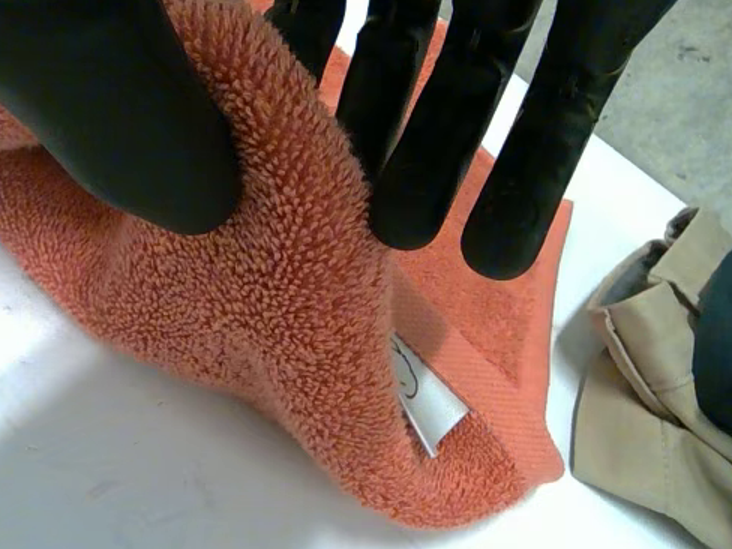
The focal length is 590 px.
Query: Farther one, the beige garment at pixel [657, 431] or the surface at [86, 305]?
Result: the beige garment at pixel [657, 431]
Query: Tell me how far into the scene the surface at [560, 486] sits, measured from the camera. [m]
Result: 0.23 m
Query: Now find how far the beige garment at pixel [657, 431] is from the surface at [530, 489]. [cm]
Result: 6 cm
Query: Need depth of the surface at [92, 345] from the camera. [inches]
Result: 7 in
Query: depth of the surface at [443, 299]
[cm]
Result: 27 cm
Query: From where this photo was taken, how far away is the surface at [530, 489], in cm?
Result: 21 cm
